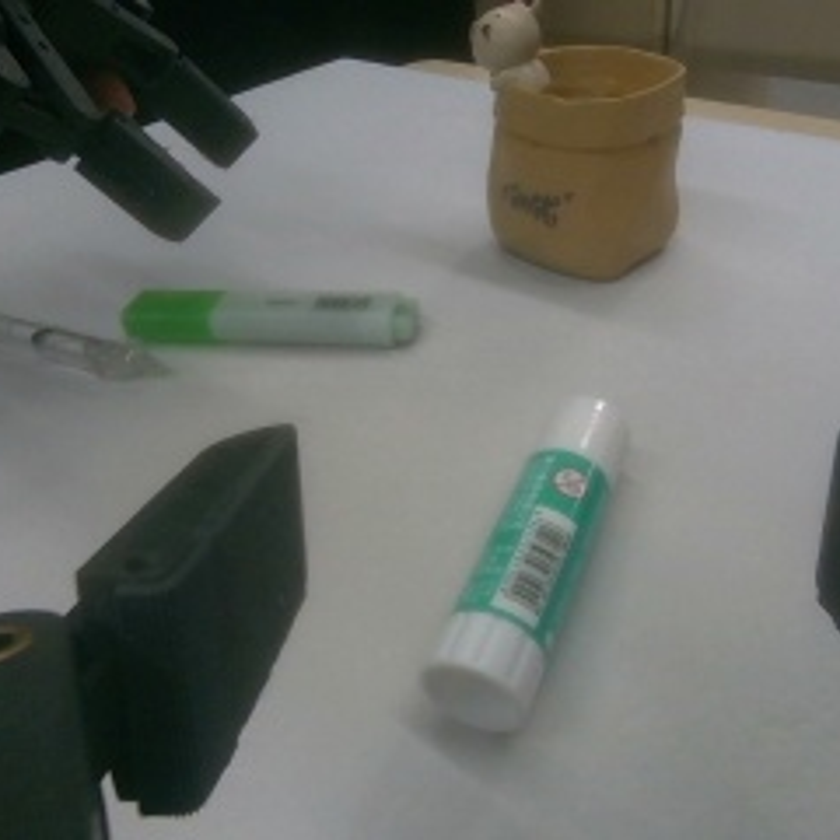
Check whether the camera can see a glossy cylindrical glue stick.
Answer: Yep
